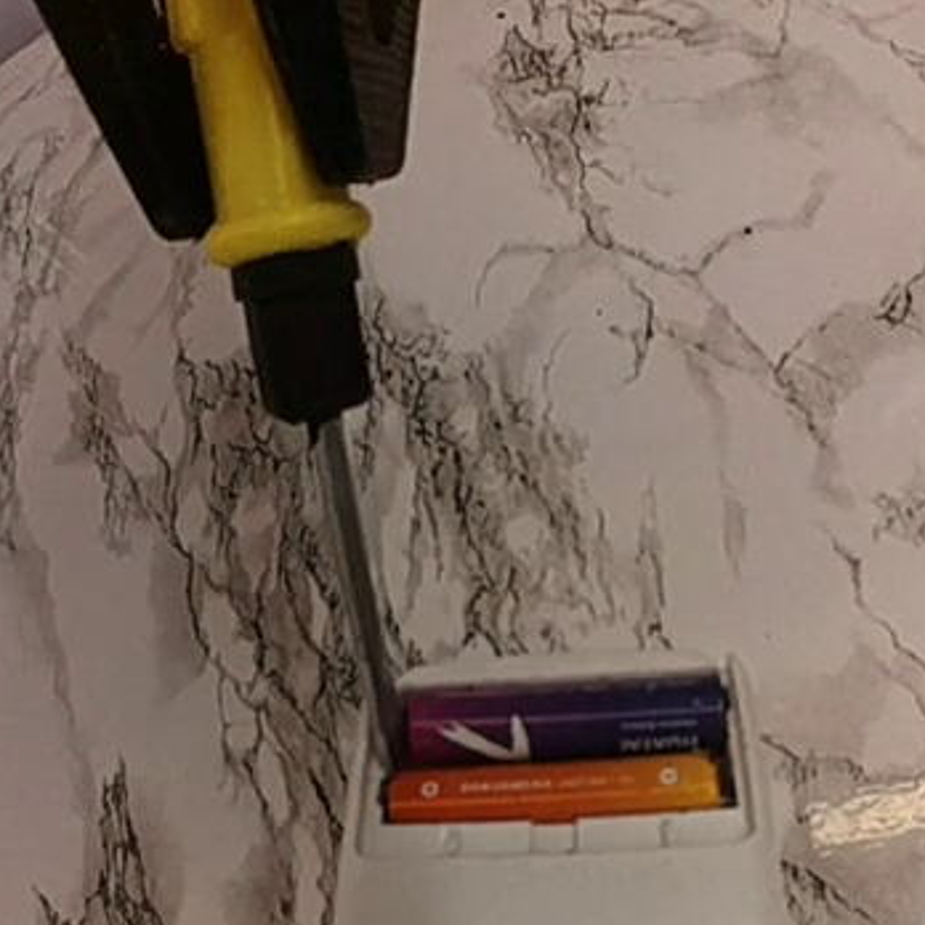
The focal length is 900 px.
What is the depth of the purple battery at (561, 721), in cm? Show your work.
Real span ≈ 4.3 cm
Edge pixels: (407, 729), (726, 714)
Span in the image = sqrt((726 - 407)^2 + (729 - 714)^2) = 319 px
Distance from the camera = focal length * real span / span in the image = 900 * 4.3 / 319 = 12.1 cm
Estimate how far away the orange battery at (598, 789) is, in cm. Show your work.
Real span ≈ 4.3 cm
Edge pixels: (388, 801), (720, 783)
Span in the image = sqrt((720 - 388)^2 + (801 - 783)^2) = 332 px
Distance from the camera = focal length * real span / span in the image = 900 * 4.3 / 332 = 11.7 cm
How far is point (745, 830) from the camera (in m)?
0.103
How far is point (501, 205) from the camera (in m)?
0.277
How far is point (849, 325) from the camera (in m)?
0.222
